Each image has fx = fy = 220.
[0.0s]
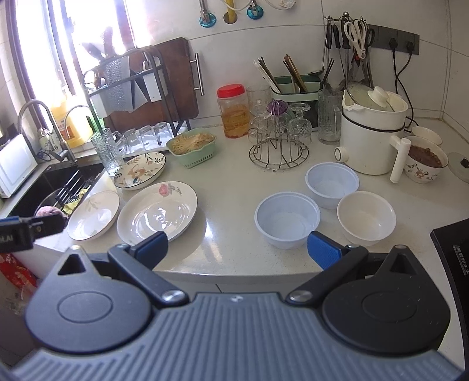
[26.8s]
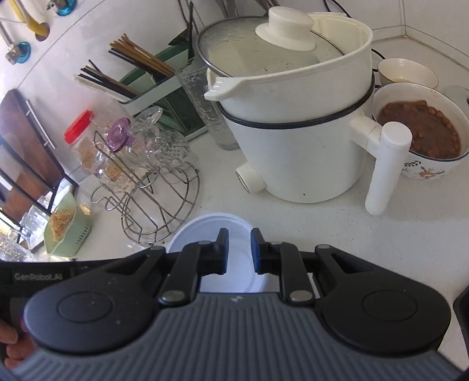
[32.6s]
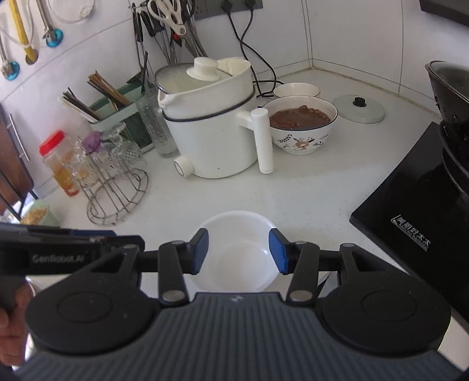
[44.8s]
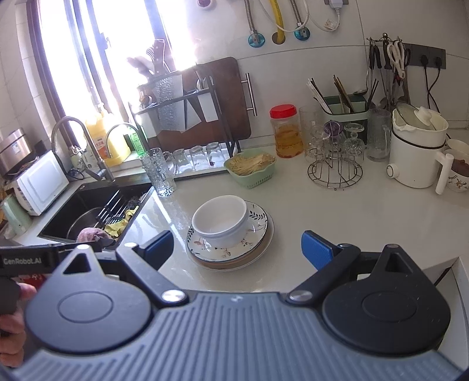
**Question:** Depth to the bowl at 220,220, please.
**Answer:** 49.0 cm

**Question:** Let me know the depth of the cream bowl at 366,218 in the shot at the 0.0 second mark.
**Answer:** 37.4 cm

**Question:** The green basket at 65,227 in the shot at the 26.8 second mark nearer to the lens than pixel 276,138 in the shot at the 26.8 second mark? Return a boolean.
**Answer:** False

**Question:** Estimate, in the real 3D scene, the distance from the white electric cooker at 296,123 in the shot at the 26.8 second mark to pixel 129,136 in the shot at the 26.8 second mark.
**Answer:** 24.2 cm

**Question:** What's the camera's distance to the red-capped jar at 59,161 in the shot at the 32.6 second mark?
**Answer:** 42.5 cm

